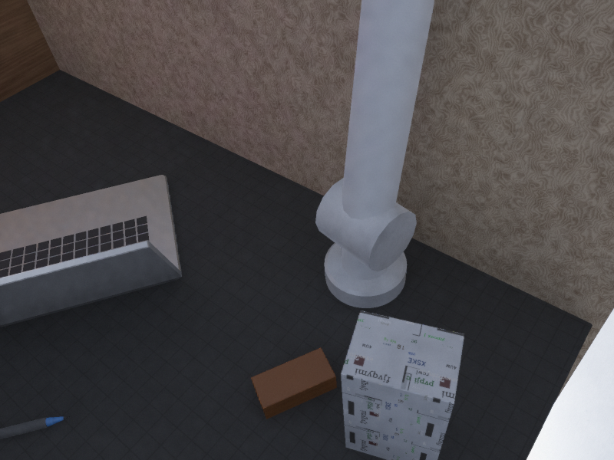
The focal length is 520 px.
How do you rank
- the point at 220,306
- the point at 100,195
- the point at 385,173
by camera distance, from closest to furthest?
1. the point at 385,173
2. the point at 220,306
3. the point at 100,195

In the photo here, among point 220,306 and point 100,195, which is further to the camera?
point 100,195

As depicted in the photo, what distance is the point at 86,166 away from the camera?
95.1 cm

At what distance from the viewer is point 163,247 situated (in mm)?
786

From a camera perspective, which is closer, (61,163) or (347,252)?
(347,252)

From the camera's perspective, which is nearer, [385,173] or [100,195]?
[385,173]

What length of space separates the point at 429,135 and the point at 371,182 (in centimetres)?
11.4

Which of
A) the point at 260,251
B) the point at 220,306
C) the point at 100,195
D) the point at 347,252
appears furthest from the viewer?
the point at 100,195

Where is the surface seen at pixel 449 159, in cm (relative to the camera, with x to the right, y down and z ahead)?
(17.2, -8.5, 63.4)

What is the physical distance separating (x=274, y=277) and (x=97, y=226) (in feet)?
1.003

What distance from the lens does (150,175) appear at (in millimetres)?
919

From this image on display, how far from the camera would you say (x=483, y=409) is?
594mm

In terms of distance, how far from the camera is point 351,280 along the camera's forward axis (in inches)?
27.09

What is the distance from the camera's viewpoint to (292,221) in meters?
0.817

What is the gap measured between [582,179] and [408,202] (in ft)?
0.786

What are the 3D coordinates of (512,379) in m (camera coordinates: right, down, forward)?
(0.241, 0.176, 0.615)

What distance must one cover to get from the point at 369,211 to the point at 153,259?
10.03 inches

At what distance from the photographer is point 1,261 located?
0.792 metres

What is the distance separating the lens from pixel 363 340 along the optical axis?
0.470 metres

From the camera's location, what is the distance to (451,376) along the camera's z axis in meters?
0.441

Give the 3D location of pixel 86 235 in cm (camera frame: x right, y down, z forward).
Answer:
(-34.4, 0.9, 81.5)

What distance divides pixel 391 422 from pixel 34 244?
0.615 metres

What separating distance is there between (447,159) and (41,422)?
57.5 cm
